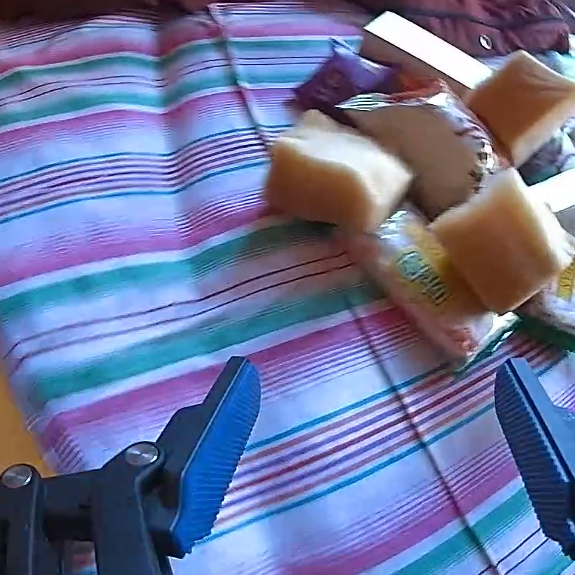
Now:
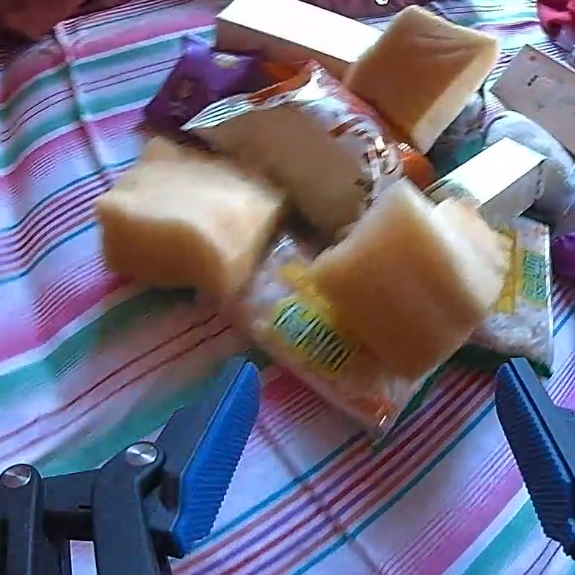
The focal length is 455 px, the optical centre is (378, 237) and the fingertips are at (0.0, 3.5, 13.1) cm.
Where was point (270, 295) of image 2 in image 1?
[393, 242]
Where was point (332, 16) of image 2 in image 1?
[454, 48]
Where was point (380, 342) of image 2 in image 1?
[480, 285]
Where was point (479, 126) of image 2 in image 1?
[555, 160]
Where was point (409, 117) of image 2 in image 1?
[510, 135]
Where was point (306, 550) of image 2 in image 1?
[388, 449]
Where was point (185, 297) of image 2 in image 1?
[323, 233]
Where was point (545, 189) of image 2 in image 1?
out of view
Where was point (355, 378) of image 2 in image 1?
[452, 315]
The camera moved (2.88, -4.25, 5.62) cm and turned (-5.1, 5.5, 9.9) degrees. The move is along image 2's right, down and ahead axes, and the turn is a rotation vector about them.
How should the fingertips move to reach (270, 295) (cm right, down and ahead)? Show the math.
Match in image 1: (393, 242)
Lens distortion: small
With the camera's turn undone = (393, 242) rotated by (5.1, -5.5, -9.9) degrees = (347, 203)
Disparity in y = 203 - 295 = -92 px
Pixels from centre = 203 - 237 = -34 px
Depth = (focal length * move down - pixels from centre * move ahead) / disparity = (455 * (-4.25) - (-34) * 5.62) / (-92) = (-1933.75 - (-191.08)) / (-92) = -1742.67 / (-92) = 18.9 cm
Right of the camera = (x - centre x) * depth / focal length = (270 - 378) * 18.9 / 455 = -4.5 cm
Down from the camera = (y - centre y) * depth / focal length = (295 - 237) * 18.9 / 455 = 2.4 cm
From the fingertips = (right, down, depth) - fingertips = (-4.5, 2.4, 18.9) - (0.0, 3.5, 13.1) = (-4.5, -1.1, 5.8) cm
Between the fingers? no
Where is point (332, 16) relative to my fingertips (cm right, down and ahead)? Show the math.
Match in image 1: (454, 48)
Lens distortion: too large to triangulate
Depth by eye ~ 27.3 cm
Right of the camera ~ -3.0 cm
Down from the camera ~ -14.5 cm
From the fingertips = (right, down, depth) - fingertips = (-3.0, -14.5, 27.3) - (0.0, 3.5, 13.1) = (-3.0, -18.0, 14.2) cm
Between the fingers? no
